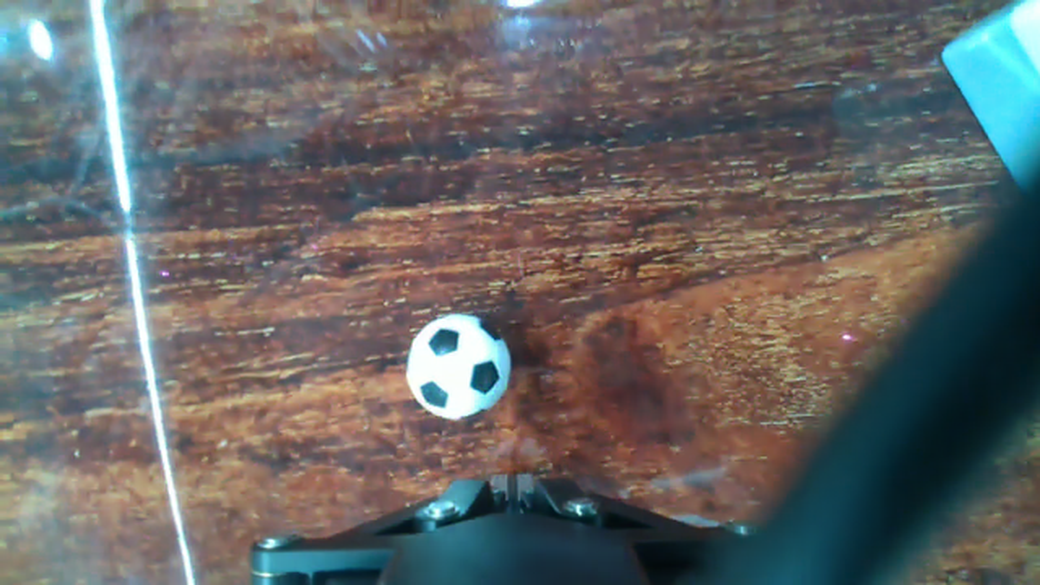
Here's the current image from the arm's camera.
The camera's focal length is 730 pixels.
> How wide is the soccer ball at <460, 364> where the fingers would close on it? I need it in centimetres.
3.4 cm
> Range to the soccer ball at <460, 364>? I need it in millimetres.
236 mm
